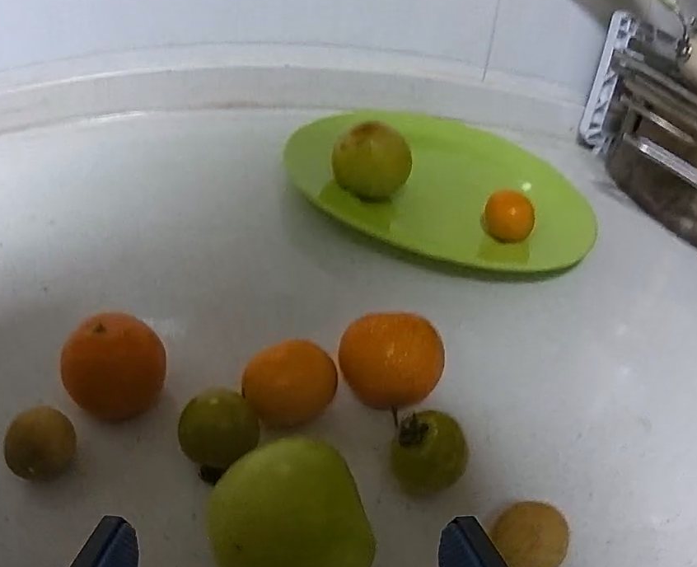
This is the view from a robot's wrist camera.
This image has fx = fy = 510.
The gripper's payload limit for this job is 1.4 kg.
### Say the depth of the spot at pixel (x=166, y=276).
Close to 24.6 cm.

### I'm trying to figure out how much farther back the spot at pixel (x=98, y=105) is than the green apple near (x=292, y=524). Any idea?
Looks like 30.1 cm.

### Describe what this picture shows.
Several orange, green and brownish round fruits sit on a white countertop, with two more on a green plate behind them and metal items at the upper right.

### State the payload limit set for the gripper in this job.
The gripper's payload limit is 1.4 kg.

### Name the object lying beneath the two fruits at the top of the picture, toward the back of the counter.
A green oval plate

### How far off is the green apple near (x=292, y=524) from the spot at pixel (x=271, y=124)?
My estimate is 37.0 cm.

